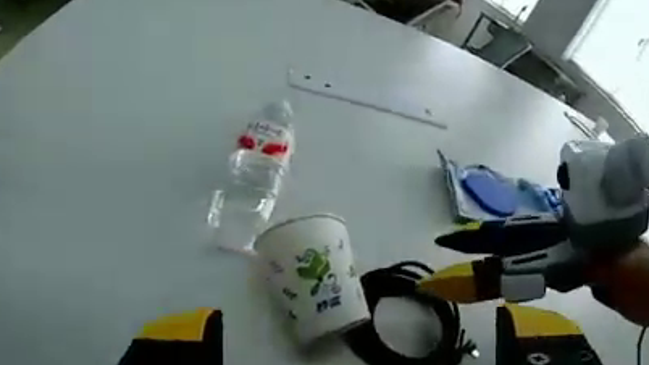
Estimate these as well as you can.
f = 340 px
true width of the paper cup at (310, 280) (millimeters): 62
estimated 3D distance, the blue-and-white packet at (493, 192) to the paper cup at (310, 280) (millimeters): 360
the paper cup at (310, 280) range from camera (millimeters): 216
